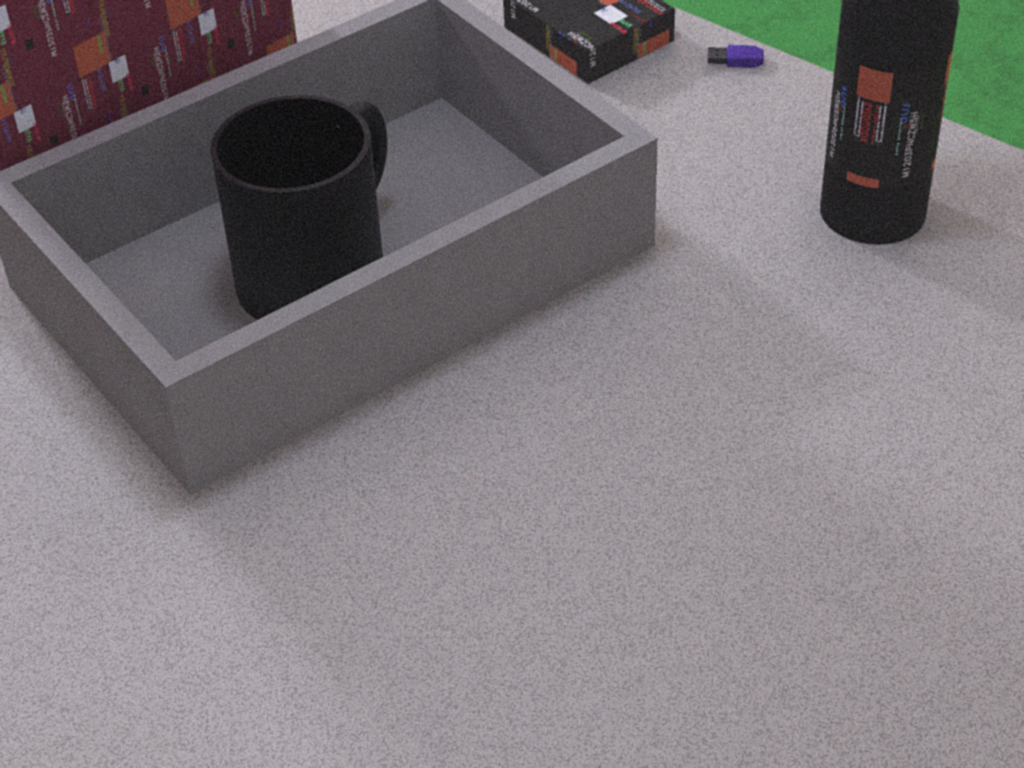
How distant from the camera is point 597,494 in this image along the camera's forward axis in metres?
0.91

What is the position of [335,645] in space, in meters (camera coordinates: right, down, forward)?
(-0.081, 0.120, 0.851)

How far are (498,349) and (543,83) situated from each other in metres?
0.16

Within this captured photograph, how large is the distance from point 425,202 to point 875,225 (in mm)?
255

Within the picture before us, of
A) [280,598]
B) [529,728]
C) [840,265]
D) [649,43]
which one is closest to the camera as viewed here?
[529,728]

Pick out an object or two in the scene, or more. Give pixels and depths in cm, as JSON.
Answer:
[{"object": "mug", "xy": [303, 221], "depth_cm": 94.7}]

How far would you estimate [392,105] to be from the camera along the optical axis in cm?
112.4

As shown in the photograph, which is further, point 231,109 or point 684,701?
point 231,109

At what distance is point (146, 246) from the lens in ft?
3.46

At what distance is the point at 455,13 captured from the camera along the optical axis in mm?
1084

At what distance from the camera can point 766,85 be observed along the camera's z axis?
1149mm

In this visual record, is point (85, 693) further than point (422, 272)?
No

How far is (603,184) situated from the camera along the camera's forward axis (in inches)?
38.78

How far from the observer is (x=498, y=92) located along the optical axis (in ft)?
3.56

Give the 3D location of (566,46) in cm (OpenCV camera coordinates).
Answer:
(3.4, -20.9, 115.5)

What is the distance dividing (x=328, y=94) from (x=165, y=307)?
0.548 ft

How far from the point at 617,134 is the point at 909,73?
0.511 feet

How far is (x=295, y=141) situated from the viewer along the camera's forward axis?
1009mm
